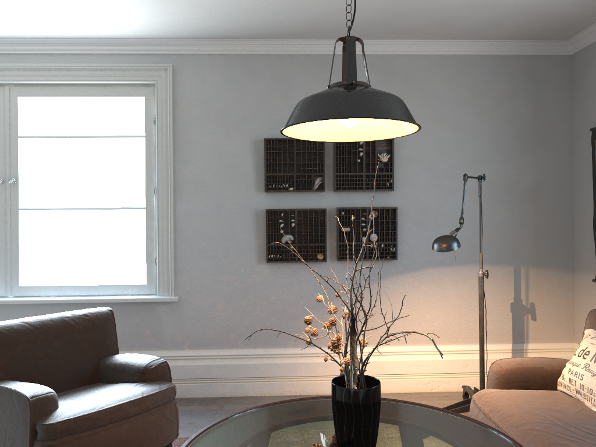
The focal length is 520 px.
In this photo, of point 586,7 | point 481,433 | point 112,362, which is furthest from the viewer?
point 586,7

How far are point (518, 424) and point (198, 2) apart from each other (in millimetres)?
2975

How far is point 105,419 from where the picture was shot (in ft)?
8.16

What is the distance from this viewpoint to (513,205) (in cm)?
410

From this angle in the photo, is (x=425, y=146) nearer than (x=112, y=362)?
No

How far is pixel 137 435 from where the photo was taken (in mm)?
2585

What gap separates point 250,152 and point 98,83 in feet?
4.25

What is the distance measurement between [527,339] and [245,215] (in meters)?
2.44

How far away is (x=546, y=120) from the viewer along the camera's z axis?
4.11 meters

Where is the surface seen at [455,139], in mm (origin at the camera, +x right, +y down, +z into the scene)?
(1245, -639, 4083)

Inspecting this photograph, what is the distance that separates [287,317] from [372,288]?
0.70 meters

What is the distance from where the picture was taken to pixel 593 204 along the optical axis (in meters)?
3.86

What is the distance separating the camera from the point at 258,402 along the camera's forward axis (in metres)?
3.83

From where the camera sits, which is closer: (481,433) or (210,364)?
(481,433)

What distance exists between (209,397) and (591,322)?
268 centimetres

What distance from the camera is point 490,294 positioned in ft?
13.4

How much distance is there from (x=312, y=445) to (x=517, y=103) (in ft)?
10.8

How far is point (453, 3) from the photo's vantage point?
333cm

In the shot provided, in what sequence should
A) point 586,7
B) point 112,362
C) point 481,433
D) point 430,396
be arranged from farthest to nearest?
point 430,396
point 586,7
point 112,362
point 481,433

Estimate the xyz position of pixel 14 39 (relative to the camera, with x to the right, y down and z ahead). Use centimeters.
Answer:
(-213, -136, 388)

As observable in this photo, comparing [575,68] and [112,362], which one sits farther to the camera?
[575,68]

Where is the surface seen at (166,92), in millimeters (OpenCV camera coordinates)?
(-1011, -985, 3976)

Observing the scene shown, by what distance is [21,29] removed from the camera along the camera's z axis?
370 centimetres
